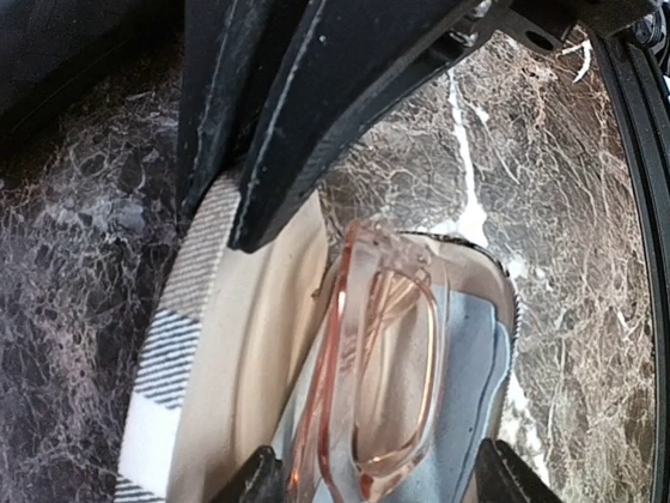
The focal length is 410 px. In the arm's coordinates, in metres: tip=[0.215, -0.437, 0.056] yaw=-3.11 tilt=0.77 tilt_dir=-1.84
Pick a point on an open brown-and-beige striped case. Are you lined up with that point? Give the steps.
Open brown-and-beige striped case: pixel (181, 340)
Going straight down, the gripper lands at: (373, 457)
Error right in the picture ≈ -0.044 m
Error up in the picture ≈ 0.027 m
Picture right, in the arm's axes = (cos(yaw), sin(yaw)) = (cos(-3.11), sin(-3.11)) = (-1.000, -0.032)
Picture up, in the arm's axes = (-sin(yaw), cos(yaw)) = (0.032, -1.000)
Move = error right × picture right + error up × picture up = -0.044 × (-1.000, -0.032) + 0.027 × (0.032, -1.000) = (0.045, -0.026) m
Goal = tip + move = (0.215, -0.437) + (0.045, -0.026) = (0.260, -0.463) m
Length of the move = √(0.045² + (-0.026)²) = 0.052 m
Lined up (within 0.02 m)? 0.052 ≥ 0.02, so no
